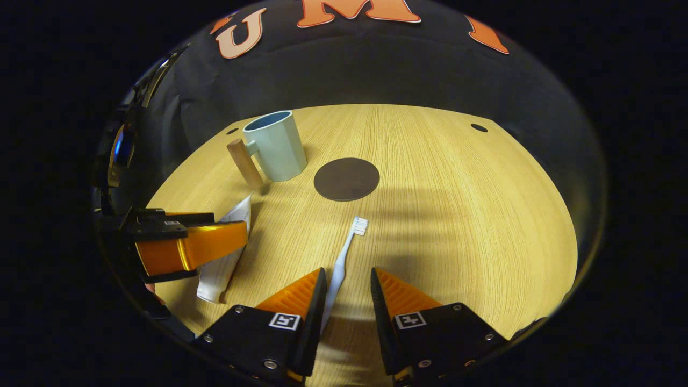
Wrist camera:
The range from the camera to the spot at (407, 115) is 37.6 centimetres.
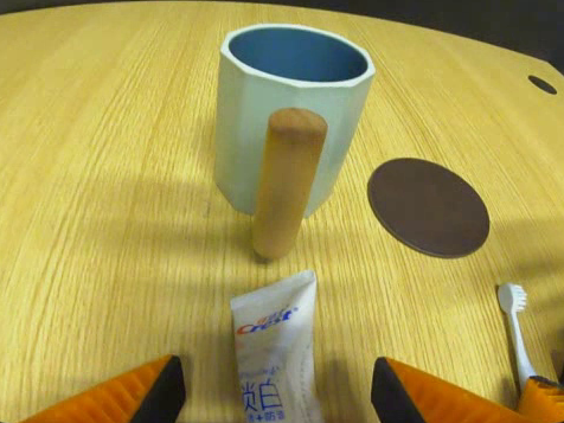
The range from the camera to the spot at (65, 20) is 41.7 centimetres.
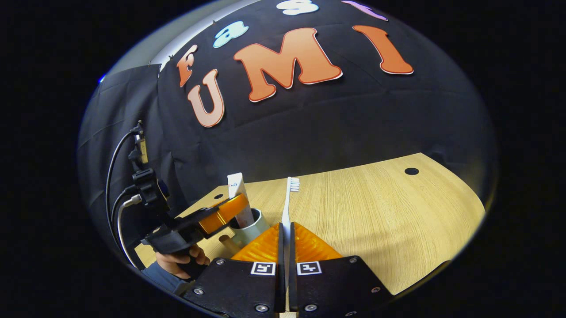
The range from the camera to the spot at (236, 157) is 67.9 centimetres.
